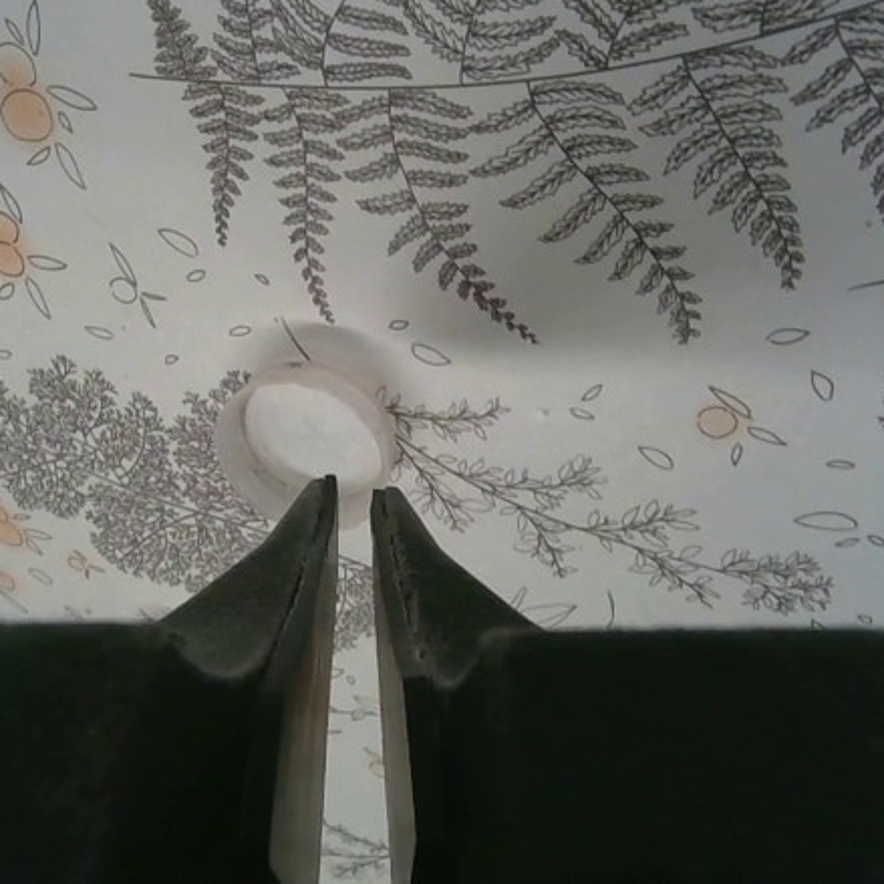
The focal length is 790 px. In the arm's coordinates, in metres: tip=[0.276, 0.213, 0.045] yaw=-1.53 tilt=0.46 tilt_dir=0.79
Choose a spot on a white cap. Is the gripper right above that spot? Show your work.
White cap: pixel (303, 433)
Going straight down, the gripper lands at: (404, 409)
Gap right in the picture ≈ -0.024 m
Gap up in the picture ≈ -0.011 m
Picture right, in the arm's axes = (cos(yaw), sin(yaw)) = (cos(-1.53), sin(-1.53)) = (0.041, -0.999)
Picture up, in the arm's axes = (-sin(yaw), cos(yaw)) = (0.999, 0.041)
Move = gap right * picture right + gap up * picture up = -0.024 * (0.041, -0.999) + (-0.011) * (0.999, 0.041) = (-0.012, 0.024) m
Goal = tip + move = (0.276, 0.213) + (-0.012, 0.024) = (0.264, 0.237) m
Length of the move = sqrt((-0.012)^2 + 0.024^2) = 0.027 m
Lined up (within 0.02 m)? 0.027 >= 0.02, so no
